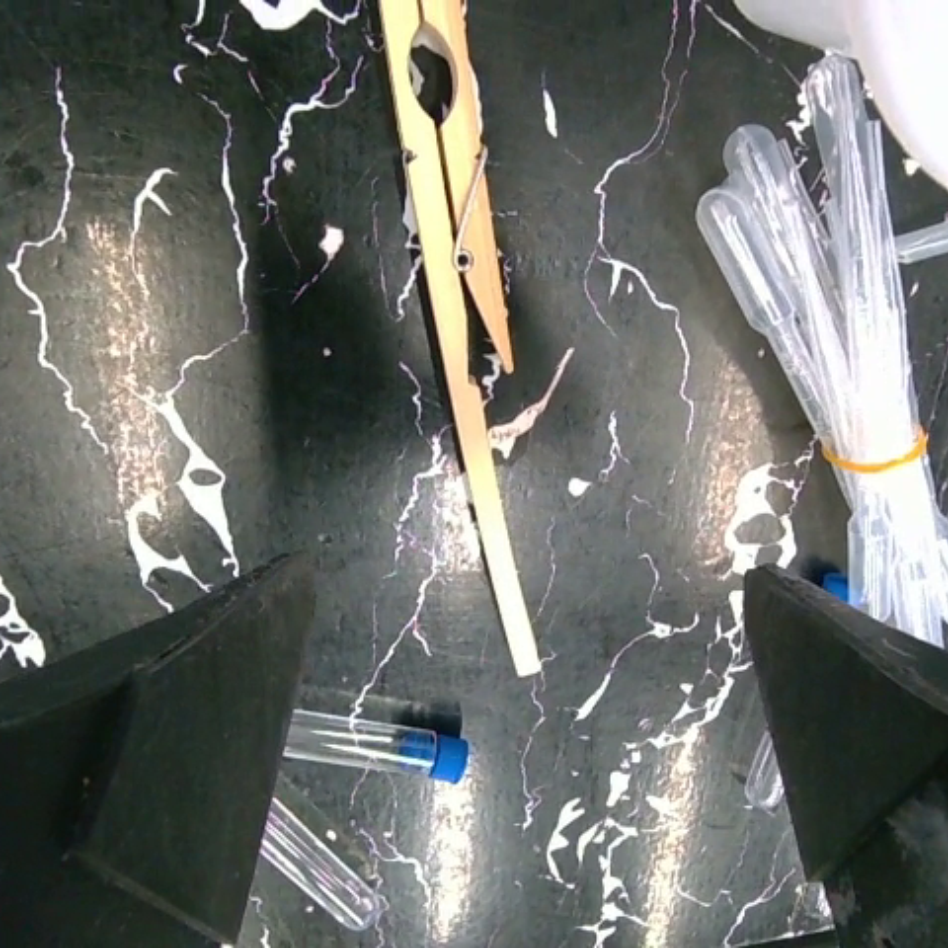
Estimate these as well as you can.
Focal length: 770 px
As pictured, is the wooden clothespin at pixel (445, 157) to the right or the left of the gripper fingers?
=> left
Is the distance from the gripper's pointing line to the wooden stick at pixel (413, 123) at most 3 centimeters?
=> no
